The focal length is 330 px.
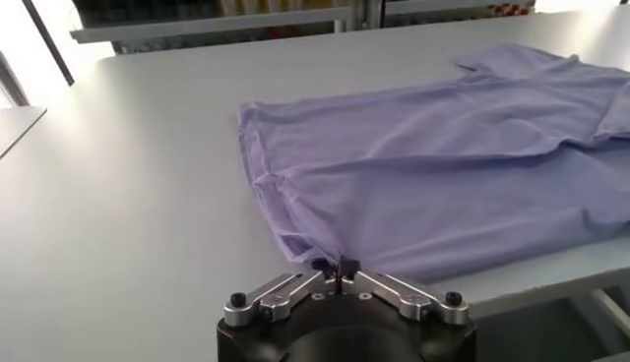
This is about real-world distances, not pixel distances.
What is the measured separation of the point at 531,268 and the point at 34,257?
0.407 metres

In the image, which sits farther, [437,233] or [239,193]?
[239,193]

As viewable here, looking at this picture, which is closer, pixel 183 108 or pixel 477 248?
pixel 477 248

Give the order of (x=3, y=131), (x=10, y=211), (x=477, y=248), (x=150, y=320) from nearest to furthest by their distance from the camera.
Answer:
(x=150, y=320) → (x=477, y=248) → (x=10, y=211) → (x=3, y=131)

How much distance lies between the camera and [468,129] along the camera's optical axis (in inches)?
14.63

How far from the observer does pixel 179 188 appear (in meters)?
0.330

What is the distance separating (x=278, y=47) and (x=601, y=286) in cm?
59.4

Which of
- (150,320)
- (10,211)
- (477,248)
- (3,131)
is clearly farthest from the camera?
(3,131)

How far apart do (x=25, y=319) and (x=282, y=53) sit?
533 mm

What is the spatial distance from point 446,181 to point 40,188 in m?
0.412

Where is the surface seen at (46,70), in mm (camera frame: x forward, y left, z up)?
(1445, 1205, 520)

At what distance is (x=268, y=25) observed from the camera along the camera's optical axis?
1.068m

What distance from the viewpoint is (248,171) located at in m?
0.335

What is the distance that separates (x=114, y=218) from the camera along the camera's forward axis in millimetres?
300

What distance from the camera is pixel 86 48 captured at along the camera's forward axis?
101.4 cm

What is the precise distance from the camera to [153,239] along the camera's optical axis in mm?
279

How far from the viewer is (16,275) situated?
0.255 m

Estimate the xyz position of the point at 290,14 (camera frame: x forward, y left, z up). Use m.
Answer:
(1.064, 0.080, 0.566)

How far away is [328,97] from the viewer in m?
0.431

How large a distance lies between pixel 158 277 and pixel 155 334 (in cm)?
4.7

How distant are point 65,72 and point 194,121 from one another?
0.843 m

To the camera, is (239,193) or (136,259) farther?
(239,193)

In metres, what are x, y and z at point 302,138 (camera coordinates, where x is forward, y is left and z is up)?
(0.372, 0.014, 0.055)
